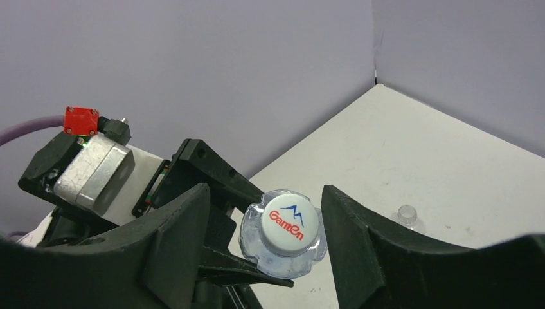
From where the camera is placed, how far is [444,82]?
2.390 ft

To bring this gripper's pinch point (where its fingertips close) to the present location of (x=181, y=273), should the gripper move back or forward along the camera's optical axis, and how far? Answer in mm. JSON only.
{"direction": "back", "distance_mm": 47}

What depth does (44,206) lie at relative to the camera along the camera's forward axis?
1.858 feet

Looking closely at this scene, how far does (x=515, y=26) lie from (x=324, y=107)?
18.42 inches

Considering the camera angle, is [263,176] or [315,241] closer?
[315,241]

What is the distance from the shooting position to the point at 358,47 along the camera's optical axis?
0.820 metres

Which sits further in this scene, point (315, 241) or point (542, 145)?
point (542, 145)

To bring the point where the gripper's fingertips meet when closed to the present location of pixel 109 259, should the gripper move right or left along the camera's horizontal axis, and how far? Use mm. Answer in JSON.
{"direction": "left", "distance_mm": 30}

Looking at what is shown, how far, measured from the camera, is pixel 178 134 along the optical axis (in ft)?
2.128

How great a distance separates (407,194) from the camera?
0.665 m

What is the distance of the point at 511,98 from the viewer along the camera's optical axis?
0.611 metres

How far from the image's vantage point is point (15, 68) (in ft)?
1.422

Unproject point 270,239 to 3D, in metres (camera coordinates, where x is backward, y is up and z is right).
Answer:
(-0.142, -0.043, 0.000)

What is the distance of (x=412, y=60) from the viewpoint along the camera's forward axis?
769 mm

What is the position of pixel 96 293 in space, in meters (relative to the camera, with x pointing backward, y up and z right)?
(-0.056, -0.028, -0.036)

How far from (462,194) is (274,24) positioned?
576 mm

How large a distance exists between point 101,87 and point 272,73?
0.378 metres

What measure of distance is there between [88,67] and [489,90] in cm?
84.3

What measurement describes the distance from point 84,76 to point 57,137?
308mm

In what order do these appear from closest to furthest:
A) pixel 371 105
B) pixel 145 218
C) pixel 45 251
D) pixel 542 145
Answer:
pixel 45 251 → pixel 145 218 → pixel 542 145 → pixel 371 105

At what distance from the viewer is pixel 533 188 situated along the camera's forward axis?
0.589m

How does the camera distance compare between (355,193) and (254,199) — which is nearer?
(254,199)

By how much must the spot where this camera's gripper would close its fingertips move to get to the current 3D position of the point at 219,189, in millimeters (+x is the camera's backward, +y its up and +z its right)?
(-87, -12, -40)

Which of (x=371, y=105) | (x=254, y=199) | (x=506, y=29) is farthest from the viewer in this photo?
(x=371, y=105)

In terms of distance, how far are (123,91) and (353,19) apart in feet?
1.982

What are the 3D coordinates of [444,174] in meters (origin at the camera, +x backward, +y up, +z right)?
(-0.670, -0.050, 0.422)

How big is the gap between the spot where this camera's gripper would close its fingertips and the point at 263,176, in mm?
689
